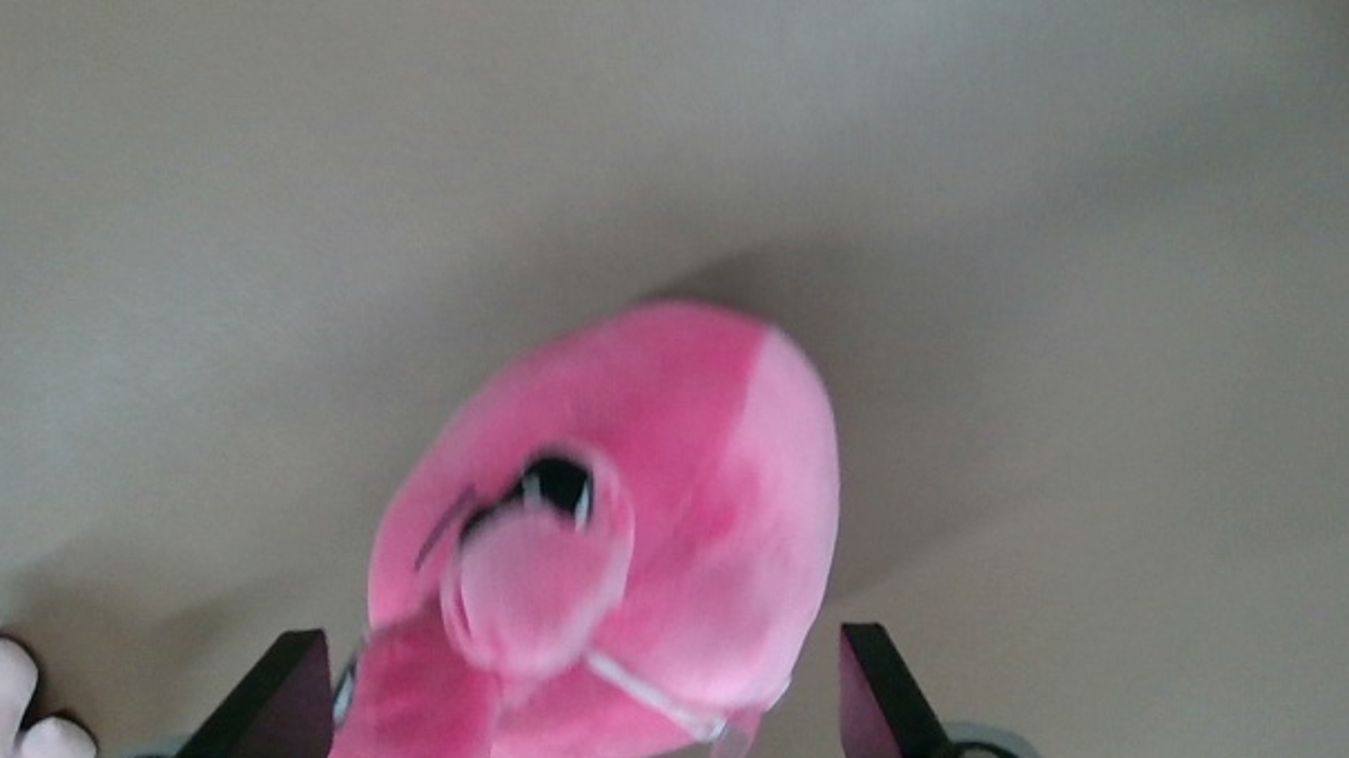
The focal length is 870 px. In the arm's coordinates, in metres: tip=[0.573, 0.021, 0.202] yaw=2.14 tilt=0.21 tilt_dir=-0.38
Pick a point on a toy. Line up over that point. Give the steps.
Toy: pixel (600, 562)
Where the gripper would land: (616, 560)
Gap right in the image ≈ -0.004 m
Gap up in the image ≈ 0.000 m
Image right, in the arm's axes = (cos(yaw), sin(yaw)) = (cos(2.14), sin(2.14)) = (-0.539, 0.842)
Image up, in the arm's axes = (-sin(yaw), cos(yaw)) = (-0.842, -0.539)
Move = gap right · image right + gap up · image up = -0.004 · (-0.539, 0.842) + 0.000 · (-0.842, -0.539) = (0.002, -0.003) m
Target = tip + move = (0.573, 0.021) + (0.002, -0.003) = (0.575, 0.018) m
Distance to move = √(0.002² + (-0.003)²) = 0.004 m
Lined up before moving (within 0.02 m)? 0.004 < 0.02, so yes
